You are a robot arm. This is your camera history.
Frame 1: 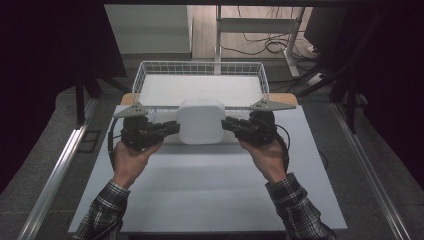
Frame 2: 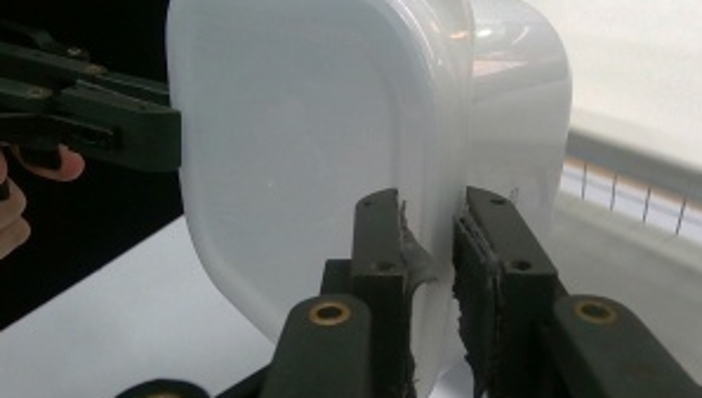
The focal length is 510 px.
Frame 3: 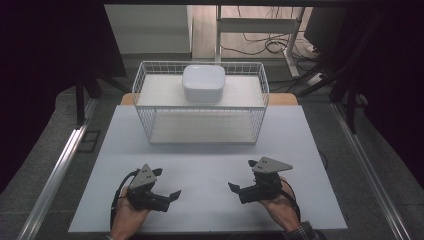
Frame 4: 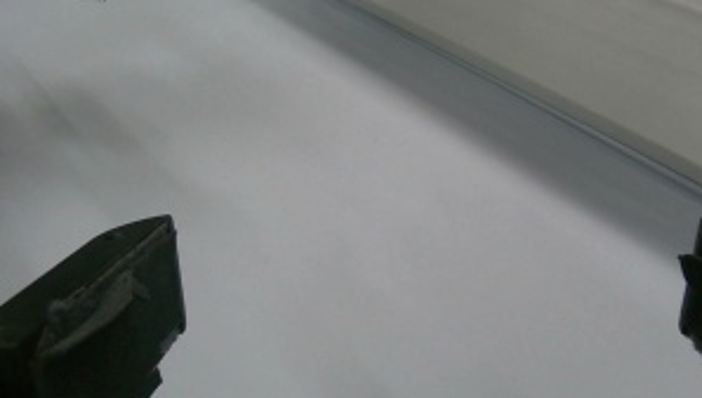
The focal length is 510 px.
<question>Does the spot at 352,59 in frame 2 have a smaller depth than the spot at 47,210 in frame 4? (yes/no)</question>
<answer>yes</answer>
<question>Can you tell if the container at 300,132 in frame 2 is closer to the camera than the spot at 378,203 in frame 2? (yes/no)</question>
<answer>no</answer>
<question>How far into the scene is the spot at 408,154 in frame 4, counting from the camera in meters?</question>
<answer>0.270 metres</answer>
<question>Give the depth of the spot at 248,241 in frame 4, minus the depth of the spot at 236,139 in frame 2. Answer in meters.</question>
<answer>0.058 metres</answer>
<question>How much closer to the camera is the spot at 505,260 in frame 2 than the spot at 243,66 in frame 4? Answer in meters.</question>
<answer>0.261 metres</answer>
